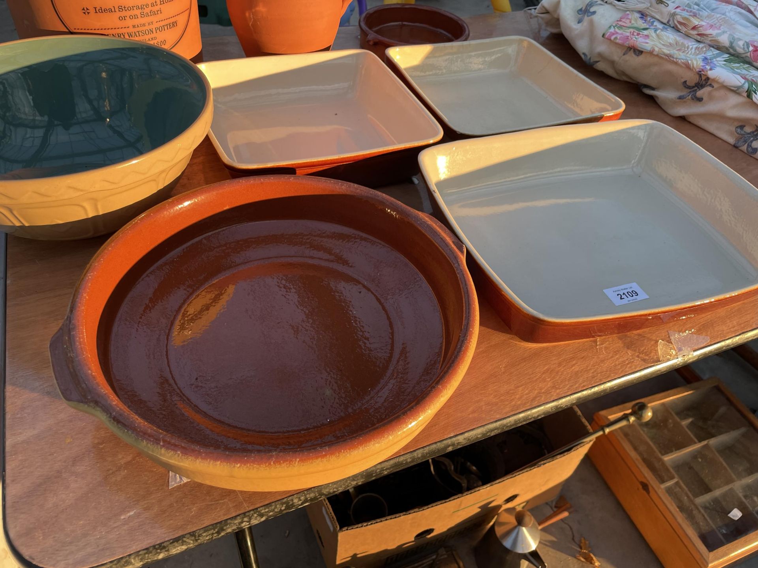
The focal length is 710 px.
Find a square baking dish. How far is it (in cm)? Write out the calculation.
Location: (312, 111)
Endpoints: (214, 111), (433, 117)
Apparent size = sqrt((433 - 214)**2 + (117 - 111)**2) = 219 px
Real size ~ 26.9 cm
Depth = focal length * real size / apparent size = 710 * 26.9 / 219 = 87.2 cm
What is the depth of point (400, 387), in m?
0.548
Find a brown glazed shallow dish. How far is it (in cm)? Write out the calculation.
Location: (268, 330)
Endpoints: (53, 357), (477, 309)
Apparent size = sqrt((477 - 53)**2 + (357 - 309)**2) = 427 px
Real size ~ 34.8 cm
Depth = focal length * real size / apparent size = 710 * 34.8 / 427 = 57.9 cm
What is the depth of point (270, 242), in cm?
65.0
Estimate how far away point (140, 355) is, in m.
0.548
